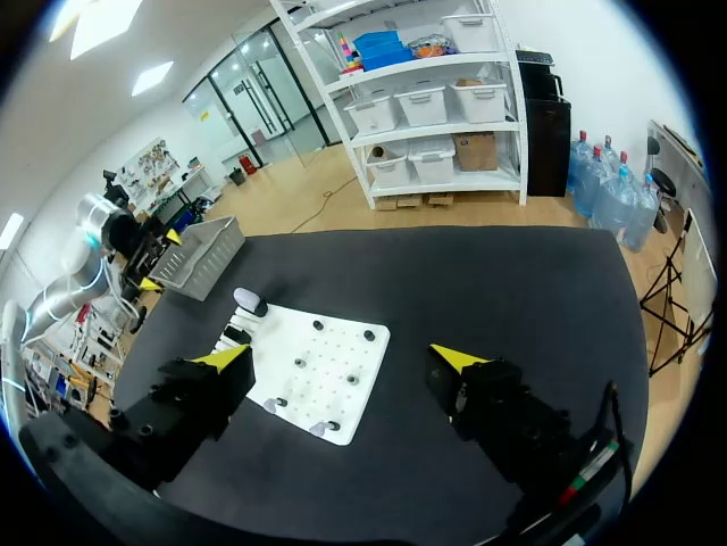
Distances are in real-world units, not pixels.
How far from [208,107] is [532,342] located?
5.118 m

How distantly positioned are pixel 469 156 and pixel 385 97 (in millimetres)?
679

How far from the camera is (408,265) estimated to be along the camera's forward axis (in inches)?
14.09

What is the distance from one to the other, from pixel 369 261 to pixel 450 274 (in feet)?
0.445

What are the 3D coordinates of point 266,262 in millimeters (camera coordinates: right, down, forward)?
(-182, -7, 512)

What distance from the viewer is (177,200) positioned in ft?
10.668

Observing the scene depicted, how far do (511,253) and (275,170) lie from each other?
3.930 m

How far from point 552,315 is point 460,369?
25.0cm

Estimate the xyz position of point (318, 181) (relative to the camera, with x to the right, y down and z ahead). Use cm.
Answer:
(-33.8, -94.4, 258.7)

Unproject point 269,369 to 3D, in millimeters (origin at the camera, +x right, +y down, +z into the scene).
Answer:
(-114, 150, 312)

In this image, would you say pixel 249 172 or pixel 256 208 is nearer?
pixel 256 208

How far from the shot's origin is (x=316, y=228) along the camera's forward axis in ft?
6.396

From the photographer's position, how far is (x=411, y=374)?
24.7 cm

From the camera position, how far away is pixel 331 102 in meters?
1.253

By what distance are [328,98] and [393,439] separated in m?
1.608

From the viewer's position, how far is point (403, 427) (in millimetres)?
208

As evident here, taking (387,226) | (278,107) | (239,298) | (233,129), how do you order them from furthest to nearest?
(233,129)
(278,107)
(387,226)
(239,298)

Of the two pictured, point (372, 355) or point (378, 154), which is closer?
point (372, 355)

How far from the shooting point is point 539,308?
22.7 cm

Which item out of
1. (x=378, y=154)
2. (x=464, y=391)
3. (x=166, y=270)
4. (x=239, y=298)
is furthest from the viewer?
(x=378, y=154)

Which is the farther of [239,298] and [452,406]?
[239,298]

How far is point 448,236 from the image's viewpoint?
36.7 cm

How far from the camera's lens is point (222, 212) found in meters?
3.306
